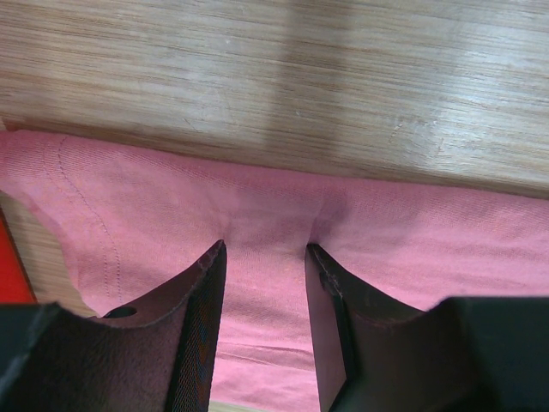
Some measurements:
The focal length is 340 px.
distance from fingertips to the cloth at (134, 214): 63 millimeters
